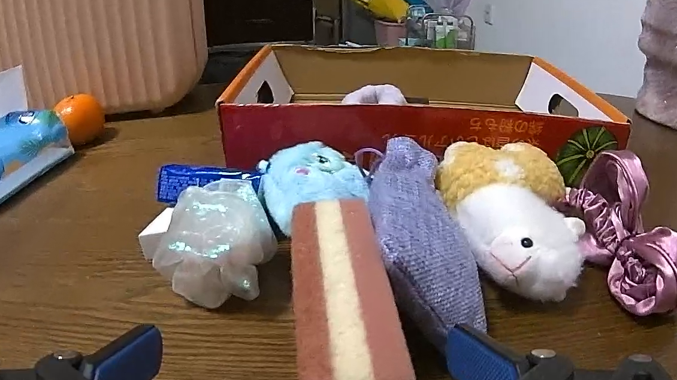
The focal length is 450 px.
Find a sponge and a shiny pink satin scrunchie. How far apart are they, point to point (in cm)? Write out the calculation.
Sponge: pixel (356, 373), depth ≈ 10.5 cm
Shiny pink satin scrunchie: pixel (659, 273), depth ≈ 19.2 cm
Gap in the image plane ≈ 18.6 cm
Depth gap = 19.2 − 10.5 = 8.7 cm
Distance = √(gap in the image plane² + depth gap²) = √(18.6² + 8.7²) = 20.5 cm
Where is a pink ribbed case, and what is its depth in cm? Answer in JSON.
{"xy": [66, 8], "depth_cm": 42.7}
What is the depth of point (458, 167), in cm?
26.1
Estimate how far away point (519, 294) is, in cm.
21.8
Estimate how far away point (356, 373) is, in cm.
10.5
